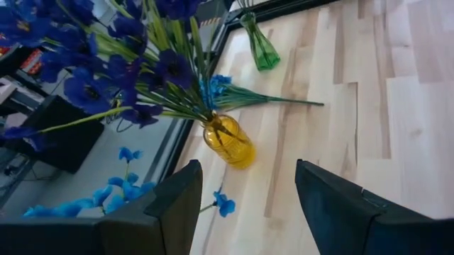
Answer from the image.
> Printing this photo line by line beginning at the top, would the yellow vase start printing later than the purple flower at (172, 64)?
Yes.
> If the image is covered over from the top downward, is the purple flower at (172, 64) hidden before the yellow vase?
Yes.
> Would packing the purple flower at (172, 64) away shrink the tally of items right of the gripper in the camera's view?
No.
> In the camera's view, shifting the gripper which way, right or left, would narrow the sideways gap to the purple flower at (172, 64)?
Left.
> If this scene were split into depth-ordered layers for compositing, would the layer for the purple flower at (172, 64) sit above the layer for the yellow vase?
Yes.
